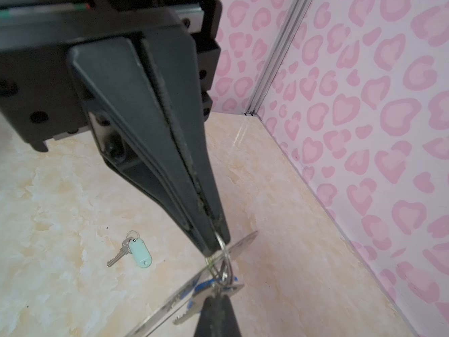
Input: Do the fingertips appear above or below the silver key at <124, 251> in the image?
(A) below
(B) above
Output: A
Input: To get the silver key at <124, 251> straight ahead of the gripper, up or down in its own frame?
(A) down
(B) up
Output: A
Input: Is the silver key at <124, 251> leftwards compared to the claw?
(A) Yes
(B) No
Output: A
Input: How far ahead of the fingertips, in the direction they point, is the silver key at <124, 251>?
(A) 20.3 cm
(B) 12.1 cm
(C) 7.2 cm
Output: A
